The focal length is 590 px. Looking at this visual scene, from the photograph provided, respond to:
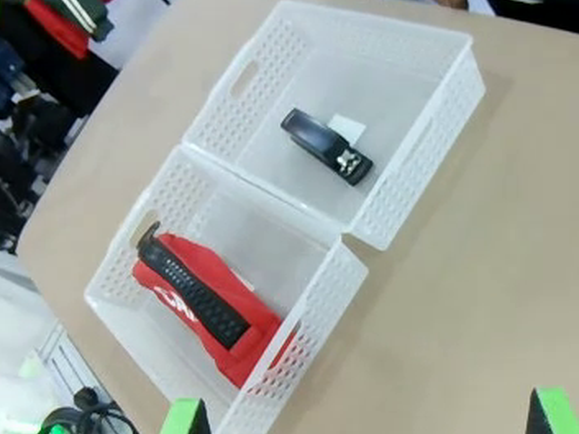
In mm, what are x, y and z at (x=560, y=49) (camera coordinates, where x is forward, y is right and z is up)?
(524, 260, 167)

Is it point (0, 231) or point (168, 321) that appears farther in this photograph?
point (0, 231)

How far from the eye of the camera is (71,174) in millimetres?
987

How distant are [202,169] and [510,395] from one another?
438mm

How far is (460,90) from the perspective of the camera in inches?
20.42

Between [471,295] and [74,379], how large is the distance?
2.504 feet

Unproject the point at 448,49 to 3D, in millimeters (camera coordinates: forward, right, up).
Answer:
(539, 149, 161)

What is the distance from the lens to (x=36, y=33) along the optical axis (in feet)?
5.903

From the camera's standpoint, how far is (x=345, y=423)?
0.494 metres

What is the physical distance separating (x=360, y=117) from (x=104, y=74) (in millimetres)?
1658

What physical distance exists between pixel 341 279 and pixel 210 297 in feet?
0.382

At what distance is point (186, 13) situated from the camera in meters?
0.996

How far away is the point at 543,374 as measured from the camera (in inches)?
16.17

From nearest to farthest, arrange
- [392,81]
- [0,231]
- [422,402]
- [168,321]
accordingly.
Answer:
1. [422,402]
2. [392,81]
3. [168,321]
4. [0,231]

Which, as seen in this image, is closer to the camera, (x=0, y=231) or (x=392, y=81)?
(x=392, y=81)

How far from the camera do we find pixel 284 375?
51.4 centimetres

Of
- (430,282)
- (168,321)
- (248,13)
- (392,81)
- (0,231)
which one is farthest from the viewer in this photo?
(0,231)

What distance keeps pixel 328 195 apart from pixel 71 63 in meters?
1.638

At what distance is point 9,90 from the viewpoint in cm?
184.3

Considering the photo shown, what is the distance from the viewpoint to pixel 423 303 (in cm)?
49.9

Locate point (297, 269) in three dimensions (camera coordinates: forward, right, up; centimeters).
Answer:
(59.8, 0.8, -5.3)

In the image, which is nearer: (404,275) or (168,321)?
(404,275)

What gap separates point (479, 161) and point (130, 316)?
0.427 m
